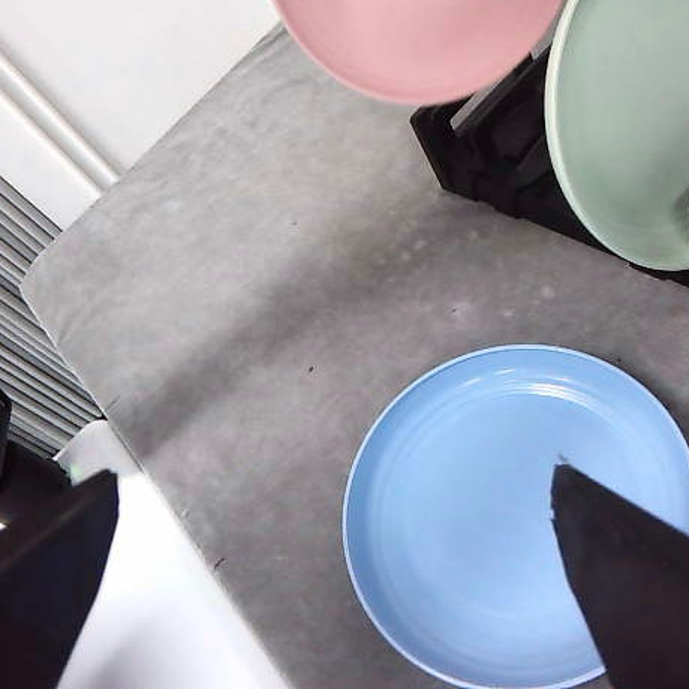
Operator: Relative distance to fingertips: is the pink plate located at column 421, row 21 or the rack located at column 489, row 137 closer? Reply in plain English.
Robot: The pink plate is the closer one.
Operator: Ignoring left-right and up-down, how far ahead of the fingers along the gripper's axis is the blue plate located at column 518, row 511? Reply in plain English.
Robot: About 0.220 meters, forward only.
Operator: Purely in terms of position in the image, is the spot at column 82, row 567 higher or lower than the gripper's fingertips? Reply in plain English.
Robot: In the image, the spot at column 82, row 567 appears lower than the gripper's fingertips.
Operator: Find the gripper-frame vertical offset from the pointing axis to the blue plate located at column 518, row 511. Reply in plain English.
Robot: Should be 0.167 meters down.
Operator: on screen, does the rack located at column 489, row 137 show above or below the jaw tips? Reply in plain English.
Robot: The rack located at column 489, row 137 appears above the jaw tips in the picture.
